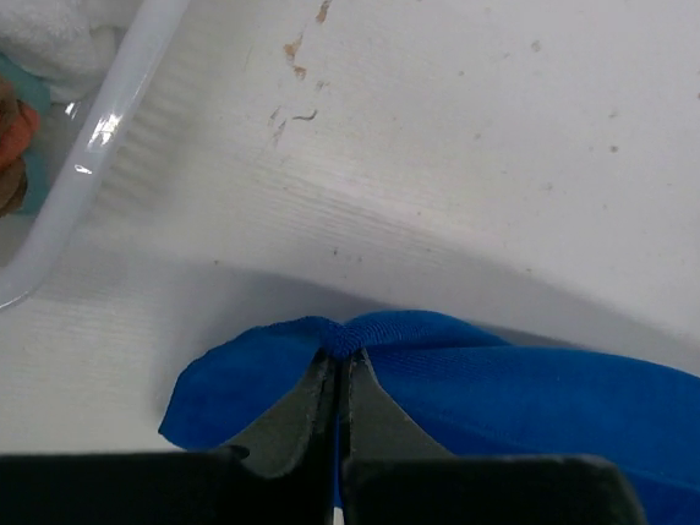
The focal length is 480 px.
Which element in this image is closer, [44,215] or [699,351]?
[44,215]

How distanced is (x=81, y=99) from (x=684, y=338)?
0.514 metres

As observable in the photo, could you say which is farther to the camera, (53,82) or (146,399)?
(146,399)

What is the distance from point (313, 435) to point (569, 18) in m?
0.389

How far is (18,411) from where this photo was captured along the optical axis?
28.6cm

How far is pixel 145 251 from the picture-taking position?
0.294m

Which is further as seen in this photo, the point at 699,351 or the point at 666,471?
the point at 699,351

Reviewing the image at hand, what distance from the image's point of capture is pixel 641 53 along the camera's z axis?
0.377 m

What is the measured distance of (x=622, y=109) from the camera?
1.242 feet

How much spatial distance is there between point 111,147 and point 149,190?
102 millimetres

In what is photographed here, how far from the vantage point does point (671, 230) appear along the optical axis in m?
0.408

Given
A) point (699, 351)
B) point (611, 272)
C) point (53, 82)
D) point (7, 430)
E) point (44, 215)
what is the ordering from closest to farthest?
point (44, 215), point (53, 82), point (7, 430), point (611, 272), point (699, 351)

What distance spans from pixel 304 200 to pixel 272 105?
0.062 metres

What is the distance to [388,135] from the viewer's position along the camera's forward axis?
32.7 centimetres

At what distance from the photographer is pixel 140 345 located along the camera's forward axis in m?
0.300

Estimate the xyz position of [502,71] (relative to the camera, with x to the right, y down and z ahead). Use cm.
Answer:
(11.2, -14.0, 34.5)

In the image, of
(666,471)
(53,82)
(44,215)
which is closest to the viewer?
(44,215)

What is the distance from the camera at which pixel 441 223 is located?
346 millimetres

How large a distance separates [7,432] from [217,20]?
27.4cm

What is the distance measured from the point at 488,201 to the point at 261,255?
0.172 meters

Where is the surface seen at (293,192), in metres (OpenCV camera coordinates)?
(-0.037, -0.045, 0.314)

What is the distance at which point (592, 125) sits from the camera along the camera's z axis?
37.2 centimetres

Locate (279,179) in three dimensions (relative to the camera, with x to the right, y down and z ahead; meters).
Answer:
(-0.045, -0.054, 0.311)
